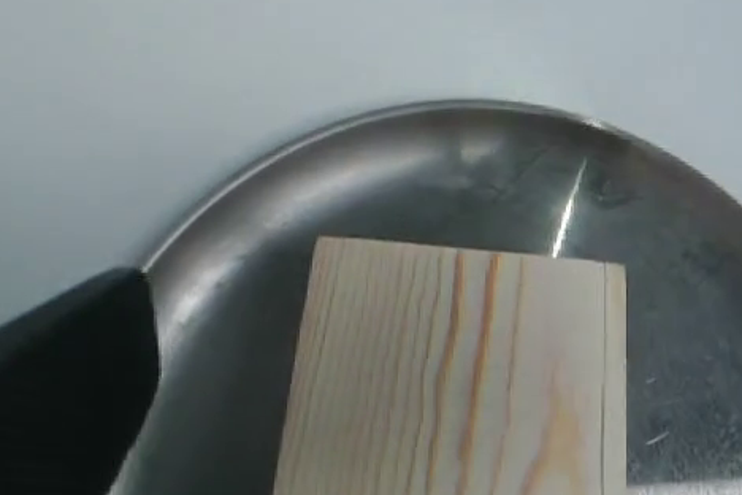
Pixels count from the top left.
From the tips of the fingers, how far forward along the approach axis is the plate near [436, 143]?
(1) 0.091 m
(2) 0.172 m
Answer: (2)
Project the fingertip-to-wooden cube near [462, 326] vector onto the approach axis: how long is it?
(1) 0.057 m
(2) 0.101 m
(3) 0.181 m
(4) 0.032 m
Answer: (1)
The plate near [436, 143] sits on which side of the fingers, left or right?
(1) left
(2) right
Answer: (1)
side-to-side offset of the wooden cube near [462, 326] from fingertips
Use m.
Answer: left by 0.002 m
